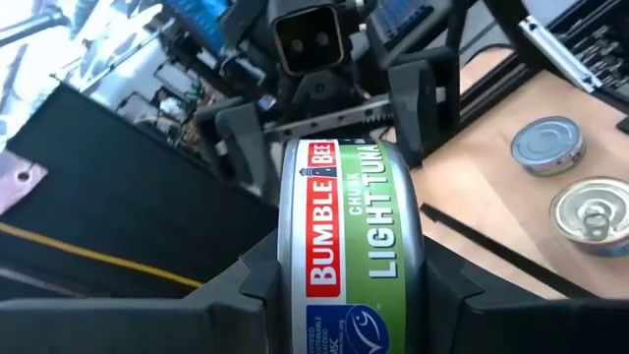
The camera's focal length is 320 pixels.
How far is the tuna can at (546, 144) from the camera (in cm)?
48.3
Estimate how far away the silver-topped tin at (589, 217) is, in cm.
37.1
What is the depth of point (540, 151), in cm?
45.1
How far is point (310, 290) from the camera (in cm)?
7.5
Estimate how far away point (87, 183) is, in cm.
144.4
